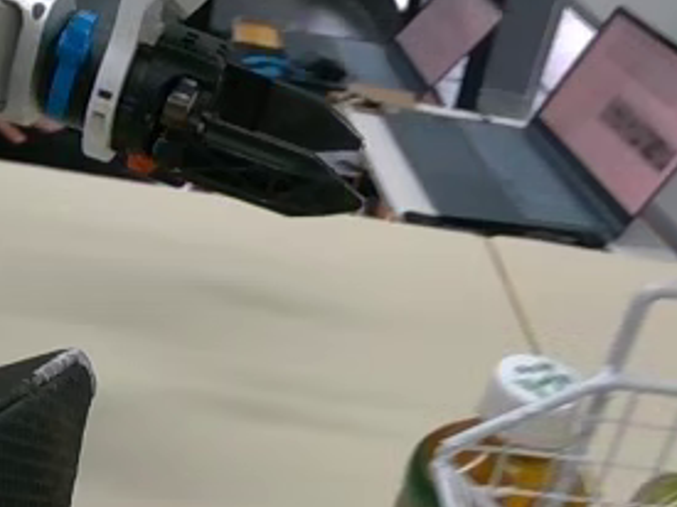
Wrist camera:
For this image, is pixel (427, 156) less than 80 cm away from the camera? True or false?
false
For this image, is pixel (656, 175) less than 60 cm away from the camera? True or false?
false
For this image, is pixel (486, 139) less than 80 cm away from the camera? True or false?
false
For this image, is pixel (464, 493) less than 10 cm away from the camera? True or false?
false
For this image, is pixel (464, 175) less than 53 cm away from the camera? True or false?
false
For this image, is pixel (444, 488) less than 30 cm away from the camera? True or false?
true
